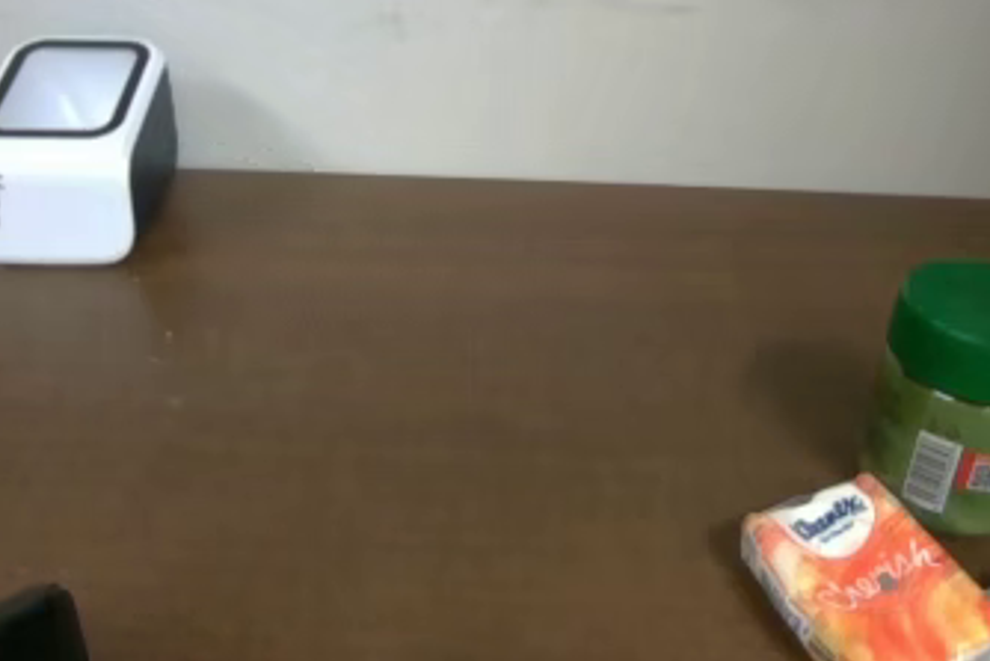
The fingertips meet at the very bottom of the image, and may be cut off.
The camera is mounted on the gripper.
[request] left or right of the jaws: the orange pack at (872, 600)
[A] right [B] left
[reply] [A] right
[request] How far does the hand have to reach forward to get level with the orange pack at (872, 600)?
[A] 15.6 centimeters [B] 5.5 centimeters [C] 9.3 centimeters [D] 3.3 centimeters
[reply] [A] 15.6 centimeters
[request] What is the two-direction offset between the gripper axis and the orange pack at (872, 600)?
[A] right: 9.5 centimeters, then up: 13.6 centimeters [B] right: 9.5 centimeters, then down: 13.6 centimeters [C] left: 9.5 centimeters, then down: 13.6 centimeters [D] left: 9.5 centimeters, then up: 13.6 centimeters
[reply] [B] right: 9.5 centimeters, then down: 13.6 centimeters
